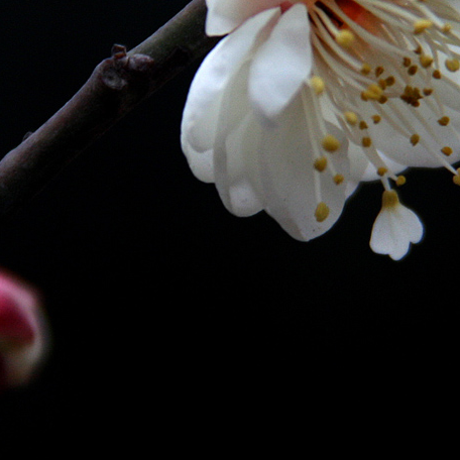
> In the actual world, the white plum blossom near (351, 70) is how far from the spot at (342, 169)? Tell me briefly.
roughly 0.8 centimeters
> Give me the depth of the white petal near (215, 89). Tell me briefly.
Approximately 7.9 centimeters.
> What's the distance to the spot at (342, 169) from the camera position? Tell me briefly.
Around 8.9 centimeters.
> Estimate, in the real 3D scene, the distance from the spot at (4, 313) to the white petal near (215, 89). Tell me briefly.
Somewhere around 3.9 centimeters.
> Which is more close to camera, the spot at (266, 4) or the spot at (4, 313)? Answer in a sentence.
The nearer one is the spot at (266, 4).
